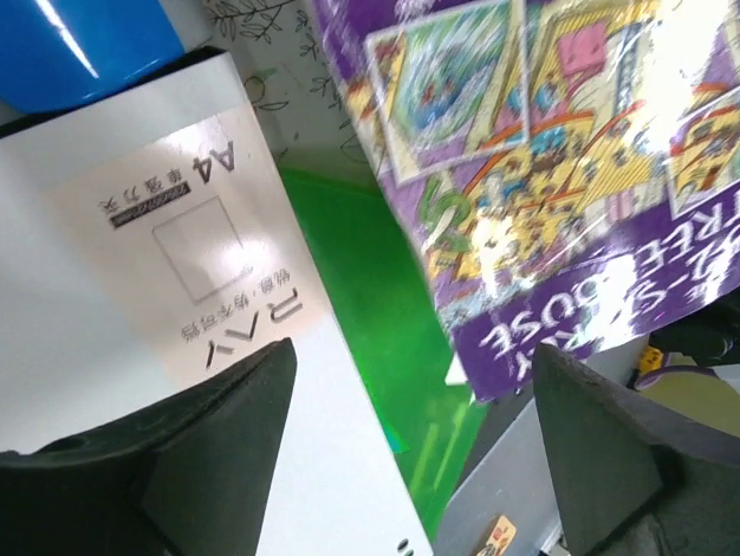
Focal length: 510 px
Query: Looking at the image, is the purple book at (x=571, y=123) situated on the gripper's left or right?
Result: Looks like right.
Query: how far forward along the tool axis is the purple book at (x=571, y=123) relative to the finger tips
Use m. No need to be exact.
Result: Estimated 0.05 meters.
